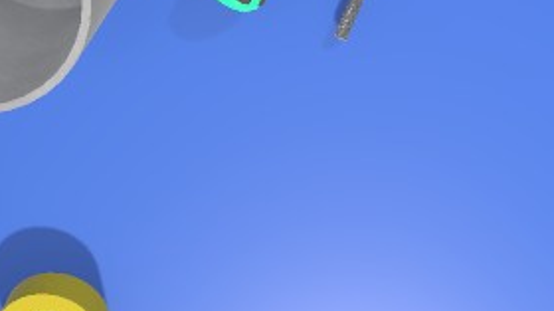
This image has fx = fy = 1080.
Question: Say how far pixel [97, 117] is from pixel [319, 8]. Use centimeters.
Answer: 11.4

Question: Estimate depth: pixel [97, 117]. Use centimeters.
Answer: 49.5

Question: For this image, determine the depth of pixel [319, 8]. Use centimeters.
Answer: 46.6

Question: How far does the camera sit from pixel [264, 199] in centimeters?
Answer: 50.8

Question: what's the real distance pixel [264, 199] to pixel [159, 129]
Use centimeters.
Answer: 5.9

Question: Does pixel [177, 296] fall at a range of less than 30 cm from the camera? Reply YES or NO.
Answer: NO.

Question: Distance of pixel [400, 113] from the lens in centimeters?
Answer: 48.6

